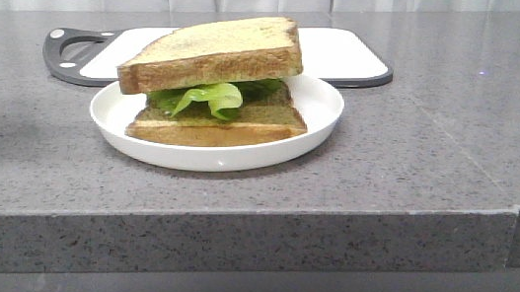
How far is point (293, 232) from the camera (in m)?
0.263
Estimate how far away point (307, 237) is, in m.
0.264
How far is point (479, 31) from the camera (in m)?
0.872
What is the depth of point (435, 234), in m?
0.263
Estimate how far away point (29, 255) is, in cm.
26.8
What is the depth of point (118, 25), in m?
0.849
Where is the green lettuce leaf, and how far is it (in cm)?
(174, 101), 31.6 cm
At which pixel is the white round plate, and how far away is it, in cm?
(111, 110), 37.1 cm
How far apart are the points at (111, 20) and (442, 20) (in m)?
0.584
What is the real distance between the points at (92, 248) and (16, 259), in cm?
4.3
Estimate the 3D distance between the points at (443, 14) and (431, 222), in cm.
69.9
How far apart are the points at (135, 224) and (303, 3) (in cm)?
66.5
